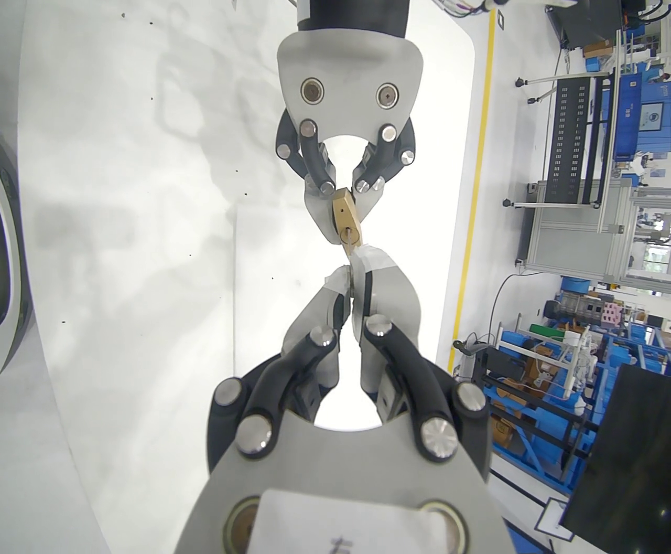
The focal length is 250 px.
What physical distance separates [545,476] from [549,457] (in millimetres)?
178

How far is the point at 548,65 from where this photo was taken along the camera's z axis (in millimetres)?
2535

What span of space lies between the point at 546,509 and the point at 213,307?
3209 mm

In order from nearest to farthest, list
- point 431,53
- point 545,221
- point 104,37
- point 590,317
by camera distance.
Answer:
point 104,37 < point 431,53 < point 545,221 < point 590,317

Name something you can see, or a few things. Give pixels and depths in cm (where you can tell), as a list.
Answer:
- key [346, 244]
- lock [345, 214]: 16.6 cm

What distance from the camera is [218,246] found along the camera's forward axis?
0.26m

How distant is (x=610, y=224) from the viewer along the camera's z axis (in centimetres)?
205.0

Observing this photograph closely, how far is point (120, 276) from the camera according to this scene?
0.715 ft

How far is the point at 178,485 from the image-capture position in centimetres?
27.9

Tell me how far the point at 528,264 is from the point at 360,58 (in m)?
3.33

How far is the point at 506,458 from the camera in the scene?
7.793ft

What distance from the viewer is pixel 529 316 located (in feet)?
12.26

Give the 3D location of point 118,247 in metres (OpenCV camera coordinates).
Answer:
(-0.201, -0.015, 0.213)

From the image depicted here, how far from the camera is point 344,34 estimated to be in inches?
4.44

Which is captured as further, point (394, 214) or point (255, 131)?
point (394, 214)

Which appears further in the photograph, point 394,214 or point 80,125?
point 394,214

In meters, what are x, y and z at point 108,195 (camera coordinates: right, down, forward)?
(-0.201, -0.059, 0.202)

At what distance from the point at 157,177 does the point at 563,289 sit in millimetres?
6862
